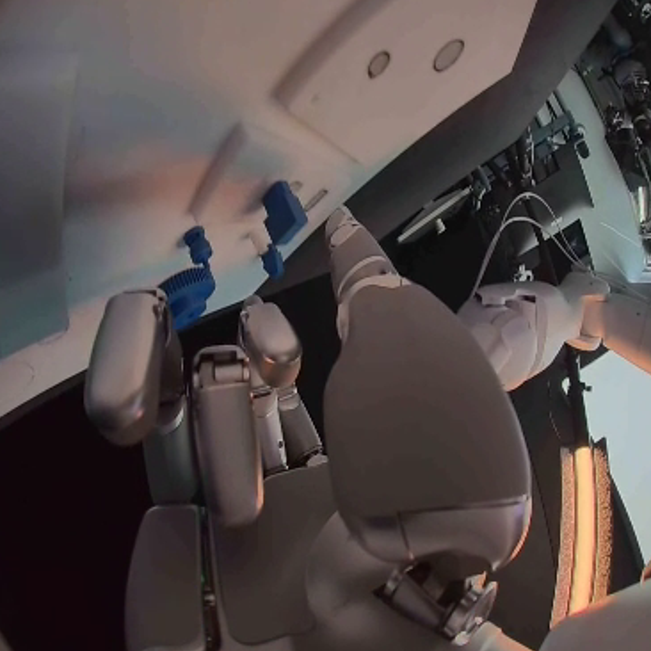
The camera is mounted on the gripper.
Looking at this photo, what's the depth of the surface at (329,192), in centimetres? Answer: 18.4 cm
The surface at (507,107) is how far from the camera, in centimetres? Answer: 21.7 cm
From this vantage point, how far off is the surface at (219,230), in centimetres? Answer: 14.6 cm
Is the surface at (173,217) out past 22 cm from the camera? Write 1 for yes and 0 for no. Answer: 0
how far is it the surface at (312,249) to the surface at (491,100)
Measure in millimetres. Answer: 280 mm
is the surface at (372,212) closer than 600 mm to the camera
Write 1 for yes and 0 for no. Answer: 1
